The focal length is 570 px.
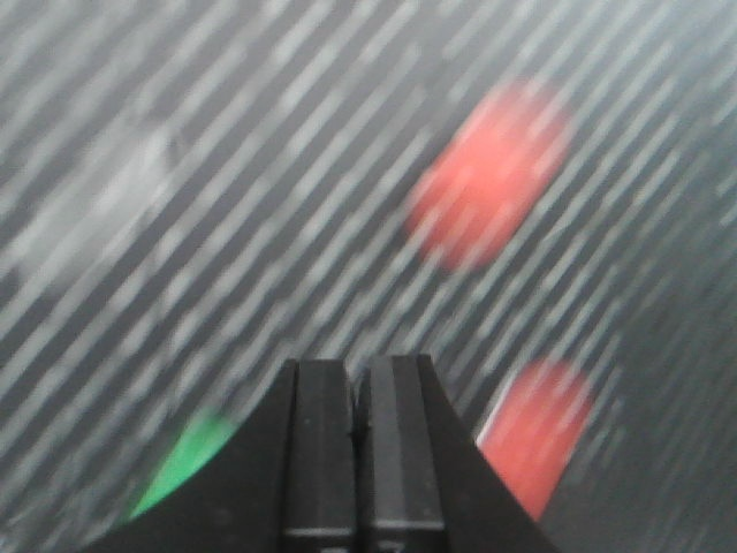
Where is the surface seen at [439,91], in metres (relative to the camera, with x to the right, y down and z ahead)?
(0.033, -0.063, 0.223)

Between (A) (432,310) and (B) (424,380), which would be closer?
(B) (424,380)

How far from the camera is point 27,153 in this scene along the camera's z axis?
0.587 ft

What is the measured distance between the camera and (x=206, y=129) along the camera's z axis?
194mm

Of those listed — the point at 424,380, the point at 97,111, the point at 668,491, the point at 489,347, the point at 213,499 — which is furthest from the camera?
the point at 668,491

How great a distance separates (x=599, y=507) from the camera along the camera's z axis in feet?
0.868

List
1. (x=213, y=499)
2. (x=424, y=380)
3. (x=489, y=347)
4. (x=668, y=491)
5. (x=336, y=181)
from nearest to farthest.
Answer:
(x=213, y=499) < (x=424, y=380) < (x=336, y=181) < (x=489, y=347) < (x=668, y=491)

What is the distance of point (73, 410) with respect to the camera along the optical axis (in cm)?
18.7

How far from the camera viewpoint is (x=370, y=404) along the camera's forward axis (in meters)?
0.097

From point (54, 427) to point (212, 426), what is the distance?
5.0cm

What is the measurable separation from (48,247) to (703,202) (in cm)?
28.2

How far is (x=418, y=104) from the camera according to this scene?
220 millimetres

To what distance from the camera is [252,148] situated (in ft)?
0.652

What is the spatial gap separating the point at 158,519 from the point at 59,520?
6.09 inches

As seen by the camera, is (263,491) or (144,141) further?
(144,141)

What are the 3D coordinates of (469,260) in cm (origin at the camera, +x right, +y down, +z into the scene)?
(4.6, 0.3, 23.1)

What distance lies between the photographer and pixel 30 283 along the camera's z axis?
0.599ft

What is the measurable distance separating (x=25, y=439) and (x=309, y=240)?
0.113m

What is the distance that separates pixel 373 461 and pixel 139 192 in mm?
141

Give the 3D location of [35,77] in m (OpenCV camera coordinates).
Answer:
(-0.099, -0.054, 0.177)

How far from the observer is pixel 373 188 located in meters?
0.216

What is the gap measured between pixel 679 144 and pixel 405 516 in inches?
10.18

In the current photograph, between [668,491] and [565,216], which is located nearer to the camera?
[565,216]
